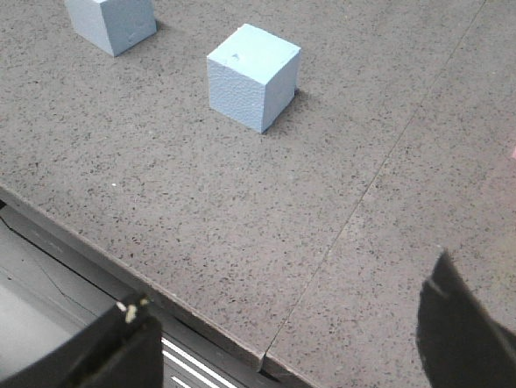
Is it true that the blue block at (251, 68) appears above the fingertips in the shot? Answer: yes
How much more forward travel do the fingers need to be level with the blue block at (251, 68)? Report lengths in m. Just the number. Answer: 0.281
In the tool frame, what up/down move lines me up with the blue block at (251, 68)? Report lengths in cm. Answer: 4.7 up
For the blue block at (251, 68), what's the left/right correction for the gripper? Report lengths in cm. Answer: 2.7 left
